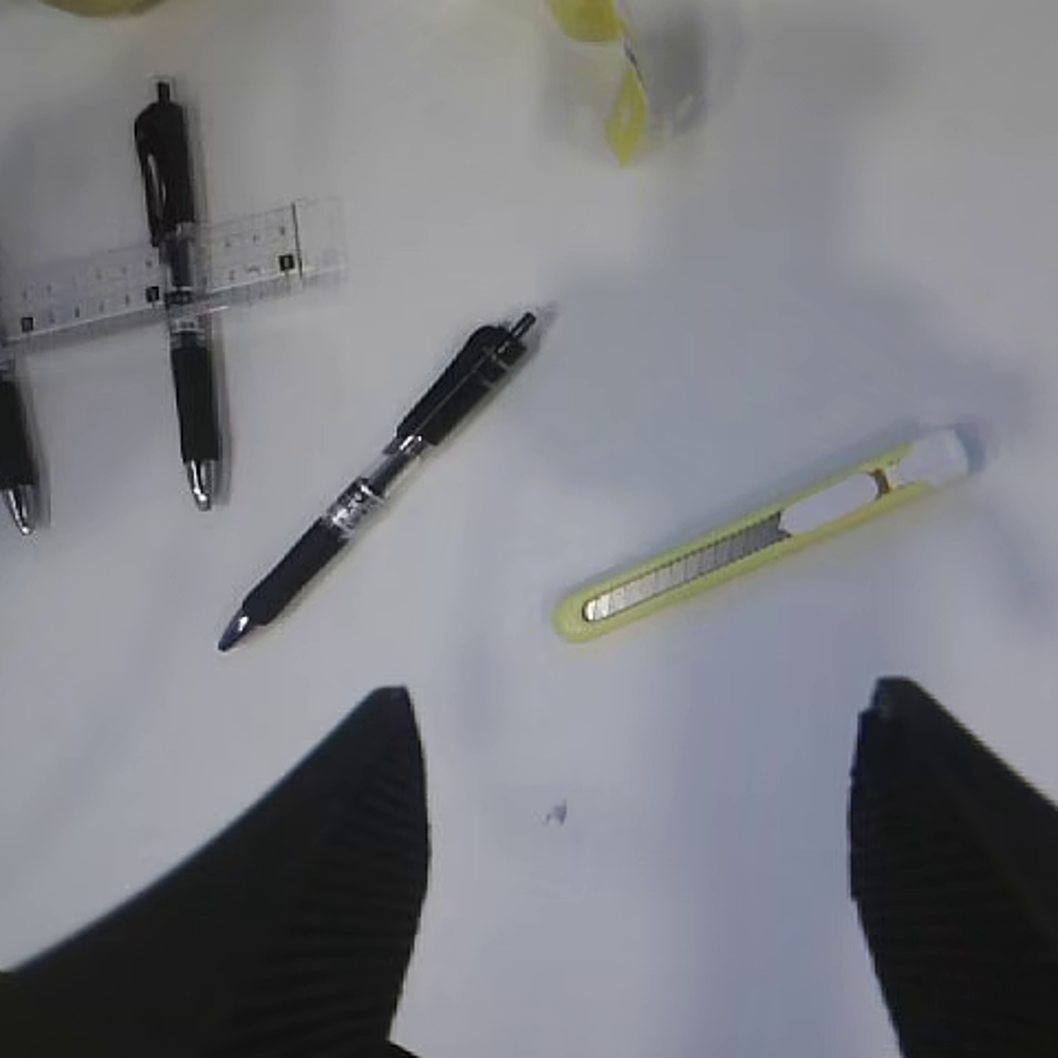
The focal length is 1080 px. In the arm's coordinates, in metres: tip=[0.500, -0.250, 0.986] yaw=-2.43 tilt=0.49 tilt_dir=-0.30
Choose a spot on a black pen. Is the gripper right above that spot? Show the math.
Black pen: pixel (159, 131)
Where the gripper would land: (804, 564)
Error right in the picture ~ -0.217 m
Error up in the picture ~ 0.142 m
Picture right, in the arm's axes = (cos(yaw), sin(yaw)) = (cos(-2.43), sin(-2.43)) = (-0.757, -0.653)
Picture up, in the arm's axes = (-sin(yaw), cos(yaw)) = (0.653, -0.757)
Move = error right * picture right + error up * picture up = -0.217 * (-0.757, -0.653) + 0.142 * (0.653, -0.757) = (0.257, 0.034) m
Goal = tip + move = (0.500, -0.250) + (0.257, 0.034) = (0.757, -0.216) m
Length of the move = sqrt(0.257**2 + 0.034**2) = 0.259 m
Lined up (within 0.02 m)? 0.259 >= 0.02, so no
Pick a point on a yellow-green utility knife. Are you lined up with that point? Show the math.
Yellow-green utility knife: pixel (898, 474)
Where the gripper would land: (804, 564)
Error right in the picture ~ 0.026 m
Error up in the picture ~ 0.025 m
Picture right, in the arm's axes = (cos(yaw), sin(yaw)) = (cos(-2.43), sin(-2.43)) = (-0.757, -0.653)
Picture up, in the arm's axes = (-sin(yaw), cos(yaw)) = (0.653, -0.757)
Move = error right * picture right + error up * picture up = 0.026 * (-0.757, -0.653) + 0.025 * (0.653, -0.757) = (-0.003, -0.036) m
Goal = tip + move = (0.500, -0.250) + (-0.003, -0.036) = (0.497, -0.286) m
Length of the move = sqrt((-0.003)**2 + (-0.036)**2) = 0.036 m
Lined up (within 0.02 m)? 0.036 >= 0.02, so no
